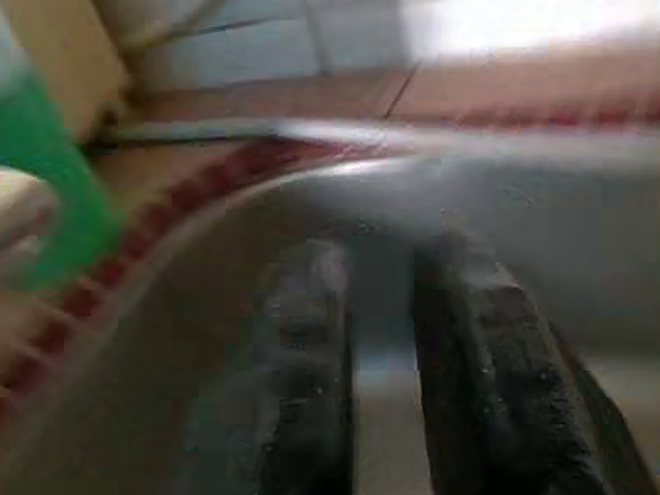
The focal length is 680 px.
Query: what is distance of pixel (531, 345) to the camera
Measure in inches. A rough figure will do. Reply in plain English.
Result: Looks like 3 inches.
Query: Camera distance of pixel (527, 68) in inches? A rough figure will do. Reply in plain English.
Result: Maybe 13 inches.
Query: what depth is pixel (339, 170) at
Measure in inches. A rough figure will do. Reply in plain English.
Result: Around 12 inches.
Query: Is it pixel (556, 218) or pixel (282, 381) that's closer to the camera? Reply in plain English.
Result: The nearer one is pixel (282, 381).
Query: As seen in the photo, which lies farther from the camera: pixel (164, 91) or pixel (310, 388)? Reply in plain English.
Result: Pixel (164, 91) is farther.
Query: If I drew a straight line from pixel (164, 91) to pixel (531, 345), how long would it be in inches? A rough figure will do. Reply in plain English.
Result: It's about 15 inches.
